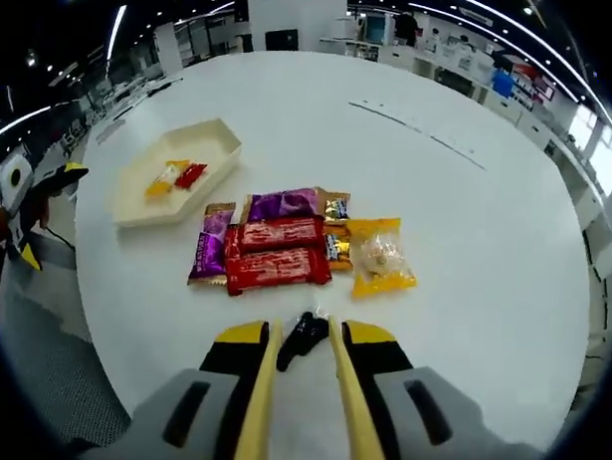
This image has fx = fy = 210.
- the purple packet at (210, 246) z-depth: 6.8 inches
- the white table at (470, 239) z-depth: 7.2 inches
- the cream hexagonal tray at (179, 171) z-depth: 9.3 inches
